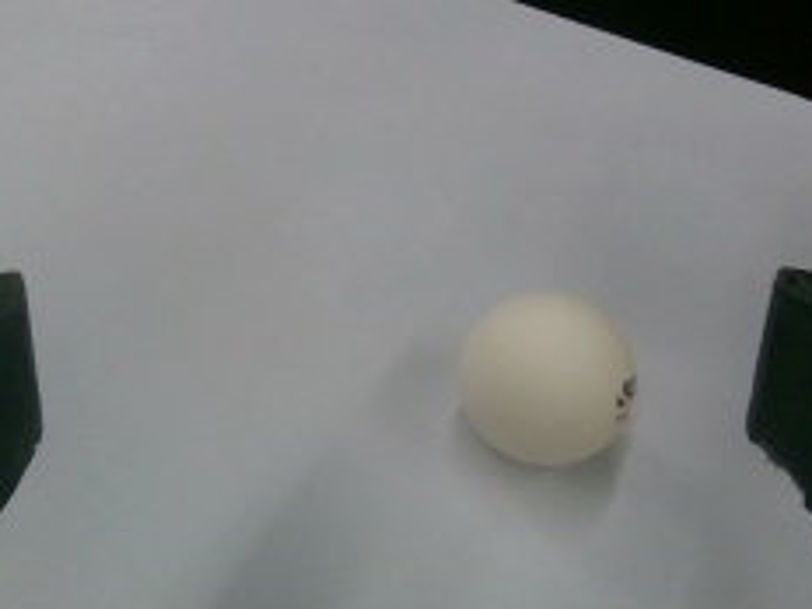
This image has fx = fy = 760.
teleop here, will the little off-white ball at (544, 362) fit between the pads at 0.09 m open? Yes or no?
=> Yes.
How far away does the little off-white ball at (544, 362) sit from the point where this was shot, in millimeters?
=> 164
